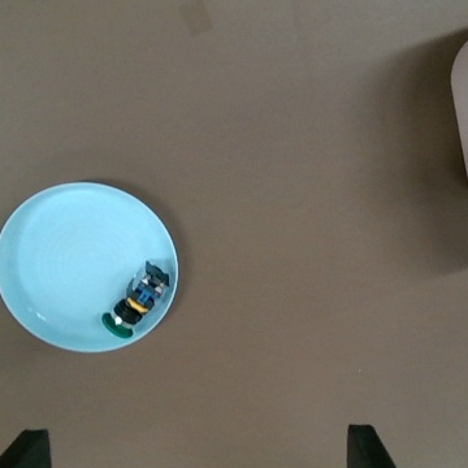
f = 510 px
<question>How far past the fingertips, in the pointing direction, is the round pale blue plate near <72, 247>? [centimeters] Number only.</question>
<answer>36.7</answer>
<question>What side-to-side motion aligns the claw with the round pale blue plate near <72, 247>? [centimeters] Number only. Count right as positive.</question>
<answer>-16.0</answer>
